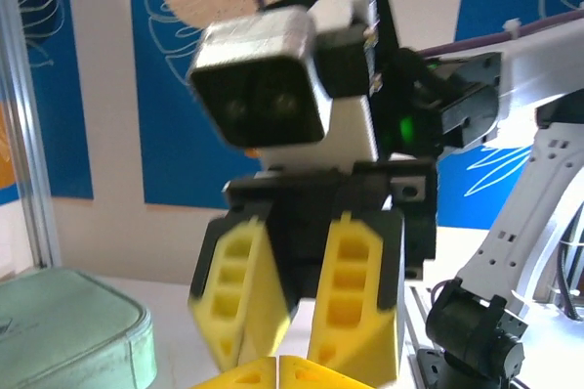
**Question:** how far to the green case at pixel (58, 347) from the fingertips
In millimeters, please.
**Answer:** 378 mm

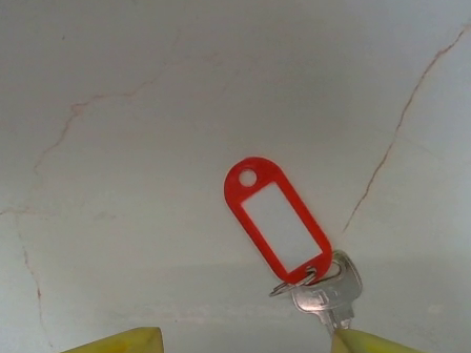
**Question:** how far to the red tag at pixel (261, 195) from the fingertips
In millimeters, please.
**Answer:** 60 mm

